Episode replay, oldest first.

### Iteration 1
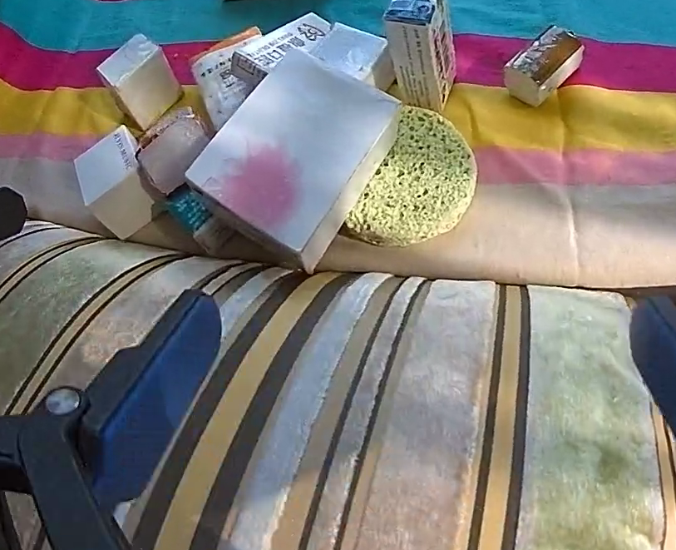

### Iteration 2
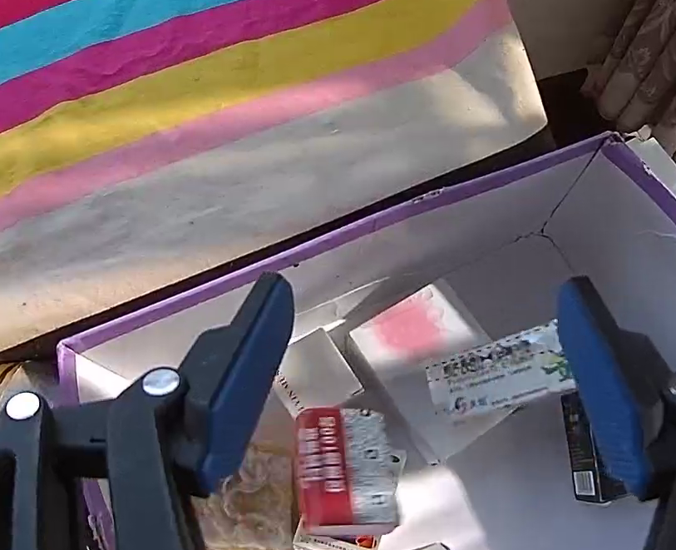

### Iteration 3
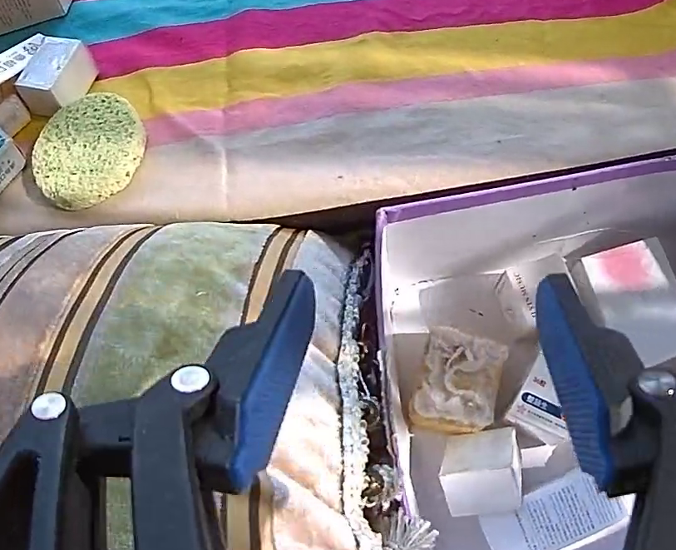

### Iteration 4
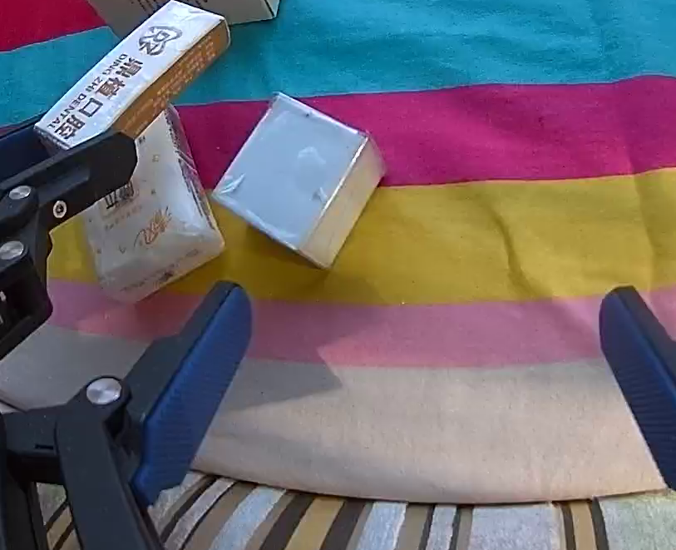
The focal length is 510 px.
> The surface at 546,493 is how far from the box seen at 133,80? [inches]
7.8
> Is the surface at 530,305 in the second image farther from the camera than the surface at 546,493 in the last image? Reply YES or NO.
YES.
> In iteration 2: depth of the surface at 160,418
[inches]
3.1
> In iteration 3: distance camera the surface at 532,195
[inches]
10.3
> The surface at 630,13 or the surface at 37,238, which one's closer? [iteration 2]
surface at 37,238
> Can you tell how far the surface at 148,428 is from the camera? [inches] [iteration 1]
3.5
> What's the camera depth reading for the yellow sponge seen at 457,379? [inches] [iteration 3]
11.9
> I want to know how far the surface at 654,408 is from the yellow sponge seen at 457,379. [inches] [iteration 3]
9.3
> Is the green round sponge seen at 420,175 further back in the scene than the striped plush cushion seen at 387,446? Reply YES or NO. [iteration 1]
YES.
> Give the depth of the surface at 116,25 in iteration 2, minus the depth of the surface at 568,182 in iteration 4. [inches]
4.1
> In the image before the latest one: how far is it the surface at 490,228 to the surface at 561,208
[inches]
1.7
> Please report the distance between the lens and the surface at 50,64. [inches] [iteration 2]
10.4
